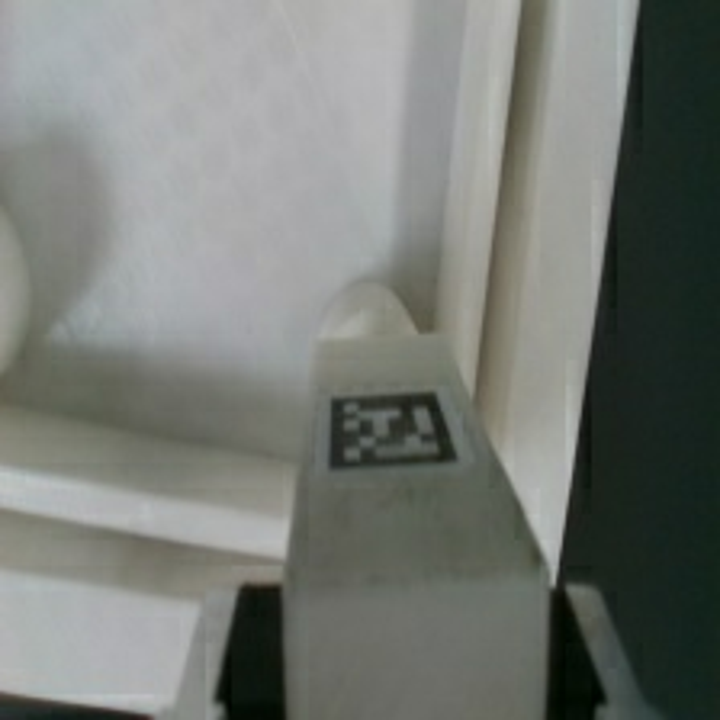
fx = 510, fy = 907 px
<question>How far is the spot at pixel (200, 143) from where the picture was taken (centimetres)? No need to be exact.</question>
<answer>14 cm</answer>
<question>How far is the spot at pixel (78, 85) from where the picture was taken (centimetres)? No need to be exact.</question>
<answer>14 cm</answer>
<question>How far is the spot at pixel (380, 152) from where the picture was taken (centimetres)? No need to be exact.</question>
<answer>15 cm</answer>
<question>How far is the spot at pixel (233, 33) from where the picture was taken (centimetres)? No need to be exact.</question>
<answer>14 cm</answer>
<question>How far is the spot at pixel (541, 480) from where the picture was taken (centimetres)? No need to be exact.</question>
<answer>14 cm</answer>
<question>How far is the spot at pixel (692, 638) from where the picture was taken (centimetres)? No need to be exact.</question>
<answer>18 cm</answer>
